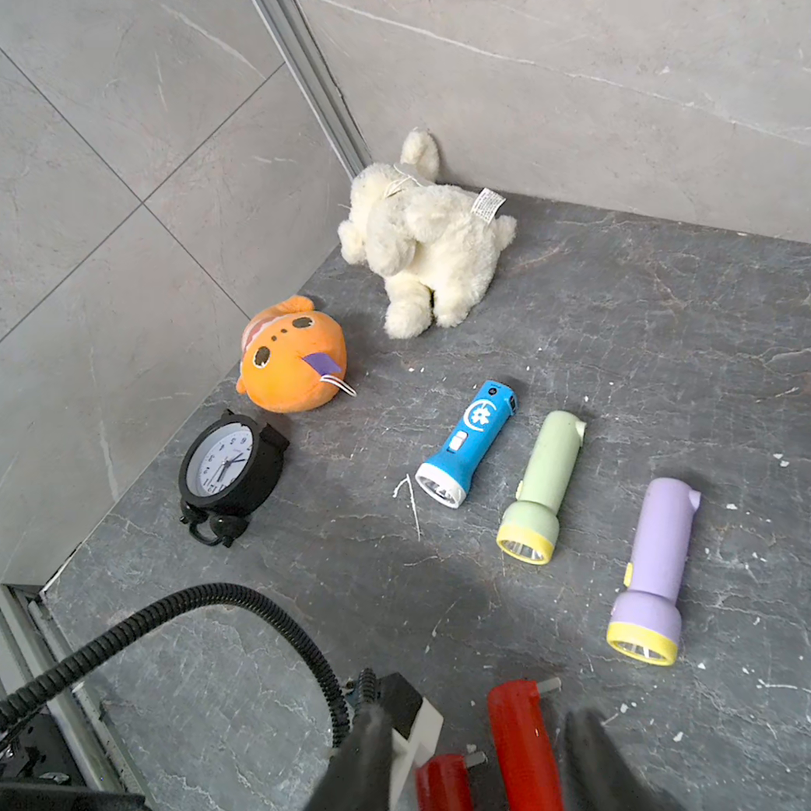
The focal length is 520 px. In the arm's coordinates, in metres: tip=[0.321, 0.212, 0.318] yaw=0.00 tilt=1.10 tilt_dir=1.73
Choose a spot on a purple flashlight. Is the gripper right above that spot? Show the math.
Purple flashlight: at (647, 618)
Going straight down, the gripper lands at: (629, 798)
Gap right in the image ~ 0.028 m
Gap up in the image ~ 0.091 m
Image right, in the arm's axes = (cos(yaw), sin(yaw)) = (cos(0.00), sin(0.00)) = (1.000, 0.000)
Image up, in the arm's axes = (-sin(yaw), cos(yaw)) = (0.000, 1.000)
Move = gap right * image right + gap up * image up = 0.028 * (1.000, 0.000) + 0.091 * (0.000, 1.000) = (0.028, 0.091) m
Goal = tip + move = (0.321, 0.212) + (0.028, 0.091) = (0.349, 0.303) m
Distance to move = sqrt(0.028**2 + 0.091**2) = 0.095 m
Lined up (within 0.02 m)? 0.095 >= 0.02, so no
